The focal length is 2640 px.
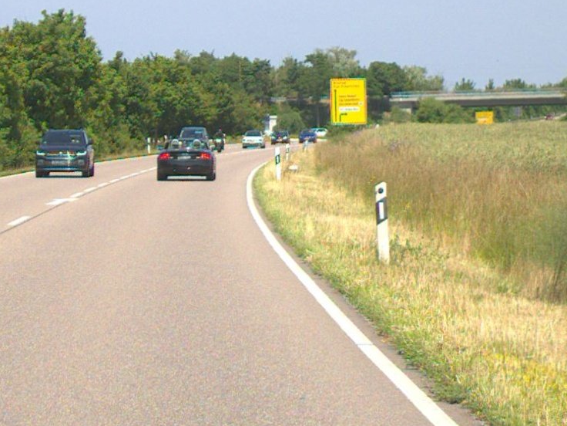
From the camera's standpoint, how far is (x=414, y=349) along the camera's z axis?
61.8 ft

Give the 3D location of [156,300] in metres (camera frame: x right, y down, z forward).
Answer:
(-1.17, 0.79, 24.15)

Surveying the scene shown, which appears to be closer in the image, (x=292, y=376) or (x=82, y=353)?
(x=292, y=376)

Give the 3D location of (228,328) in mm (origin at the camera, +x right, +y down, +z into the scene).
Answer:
(-430, 888, 20575)

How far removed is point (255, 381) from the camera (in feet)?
54.0

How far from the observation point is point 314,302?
24159 millimetres

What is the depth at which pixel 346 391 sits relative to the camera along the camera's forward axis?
1579cm

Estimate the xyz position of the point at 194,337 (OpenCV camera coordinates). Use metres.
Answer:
(-0.66, 0.93, 19.73)

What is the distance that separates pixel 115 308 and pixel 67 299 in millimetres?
1212

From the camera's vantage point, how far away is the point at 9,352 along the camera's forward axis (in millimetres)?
18413

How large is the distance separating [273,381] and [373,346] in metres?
2.74

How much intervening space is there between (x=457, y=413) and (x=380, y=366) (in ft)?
9.36

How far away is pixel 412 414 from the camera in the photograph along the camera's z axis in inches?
574

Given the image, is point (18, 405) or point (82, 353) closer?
point (18, 405)

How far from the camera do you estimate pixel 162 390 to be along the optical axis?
1587 cm

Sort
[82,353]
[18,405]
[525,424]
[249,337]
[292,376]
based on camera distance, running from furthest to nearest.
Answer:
[249,337] > [82,353] > [292,376] > [18,405] > [525,424]

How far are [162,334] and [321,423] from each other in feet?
19.8

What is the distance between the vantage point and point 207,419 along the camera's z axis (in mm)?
14299

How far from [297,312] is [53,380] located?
6294 mm

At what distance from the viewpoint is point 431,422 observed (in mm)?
14088

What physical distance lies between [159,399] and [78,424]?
1.34 metres

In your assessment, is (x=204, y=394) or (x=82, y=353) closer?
(x=204, y=394)

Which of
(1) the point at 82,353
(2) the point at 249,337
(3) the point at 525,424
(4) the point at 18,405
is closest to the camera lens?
(3) the point at 525,424
